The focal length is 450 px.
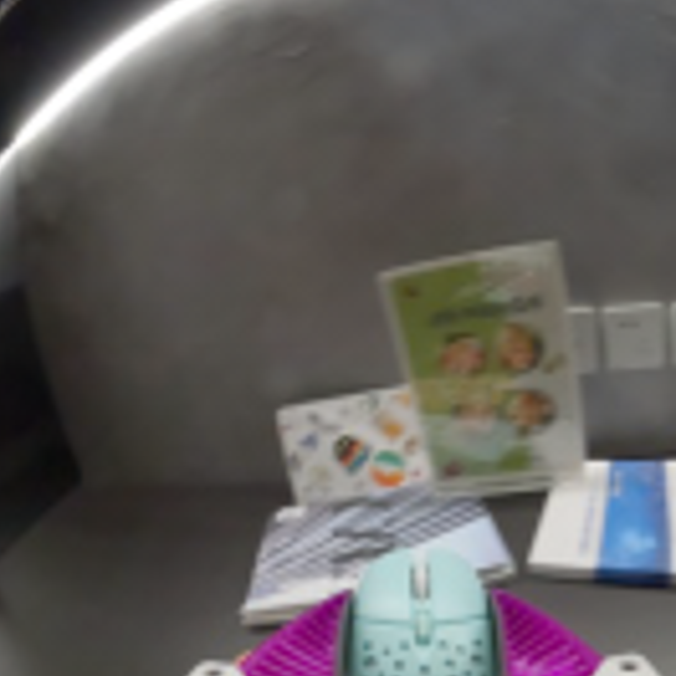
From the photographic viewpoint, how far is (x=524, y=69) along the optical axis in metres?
0.490

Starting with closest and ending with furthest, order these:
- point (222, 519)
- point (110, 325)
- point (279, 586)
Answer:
point (279, 586) → point (222, 519) → point (110, 325)

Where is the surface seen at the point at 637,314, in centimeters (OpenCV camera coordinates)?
(39.2, -4.8, 50.2)

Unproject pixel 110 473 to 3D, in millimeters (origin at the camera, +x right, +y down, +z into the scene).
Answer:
(-562, 292, 944)

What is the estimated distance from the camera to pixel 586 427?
560 mm

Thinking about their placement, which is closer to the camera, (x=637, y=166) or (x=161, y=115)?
(x=637, y=166)

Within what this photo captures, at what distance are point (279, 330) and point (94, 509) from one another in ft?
1.980

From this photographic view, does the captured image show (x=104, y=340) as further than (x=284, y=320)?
Yes

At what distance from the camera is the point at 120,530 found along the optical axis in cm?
71.9

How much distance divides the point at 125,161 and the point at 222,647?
32.08 inches

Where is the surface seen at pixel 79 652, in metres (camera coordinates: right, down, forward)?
(-0.368, 0.374, 0.397)

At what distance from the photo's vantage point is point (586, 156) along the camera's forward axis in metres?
0.489

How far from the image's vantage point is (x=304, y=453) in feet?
2.171

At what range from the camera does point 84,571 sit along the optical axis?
1.951 feet

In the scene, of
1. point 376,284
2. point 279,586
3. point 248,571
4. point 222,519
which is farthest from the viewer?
point 222,519

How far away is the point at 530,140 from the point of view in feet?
1.682

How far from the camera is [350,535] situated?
1.761 feet

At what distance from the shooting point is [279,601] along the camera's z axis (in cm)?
42.9

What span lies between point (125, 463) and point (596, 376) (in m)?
0.947

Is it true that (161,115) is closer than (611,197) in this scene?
No

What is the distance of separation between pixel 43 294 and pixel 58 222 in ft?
0.593

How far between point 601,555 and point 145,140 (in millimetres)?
939

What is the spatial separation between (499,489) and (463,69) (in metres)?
0.585
